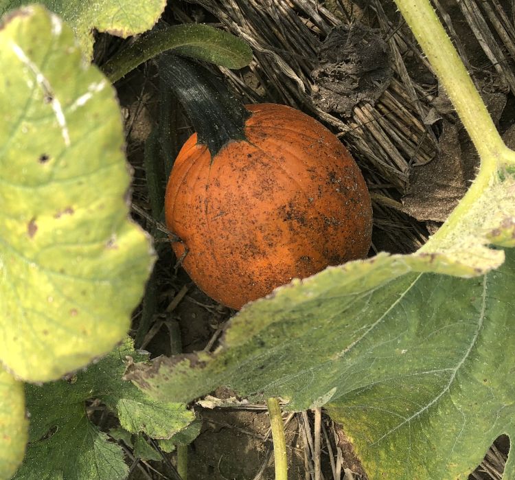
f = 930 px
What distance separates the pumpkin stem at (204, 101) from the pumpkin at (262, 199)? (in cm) ~11.1 centimetres
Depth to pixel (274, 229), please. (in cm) ~76.3 centimetres
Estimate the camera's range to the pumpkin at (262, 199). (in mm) ~761 millimetres
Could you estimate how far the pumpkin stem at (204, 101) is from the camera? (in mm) ~808 millimetres
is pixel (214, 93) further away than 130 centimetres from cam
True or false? False
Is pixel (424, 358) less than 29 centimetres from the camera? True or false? False
